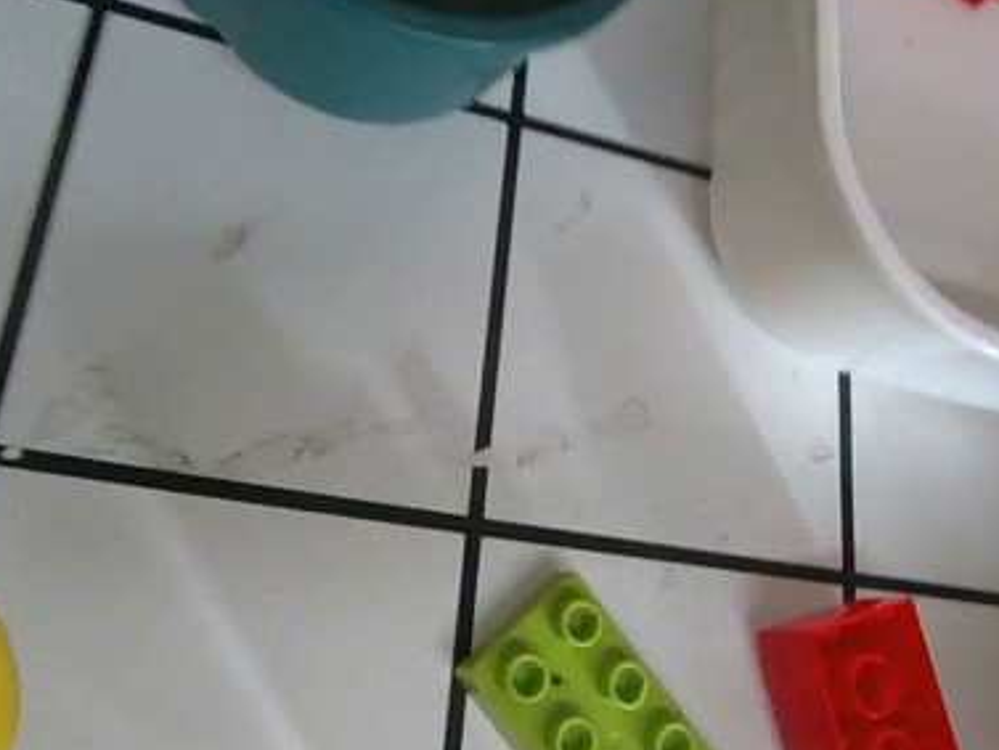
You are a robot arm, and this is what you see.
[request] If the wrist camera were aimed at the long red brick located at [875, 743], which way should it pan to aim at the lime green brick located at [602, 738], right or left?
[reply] Left.
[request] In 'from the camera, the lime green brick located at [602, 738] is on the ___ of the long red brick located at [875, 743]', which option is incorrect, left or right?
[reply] Right.
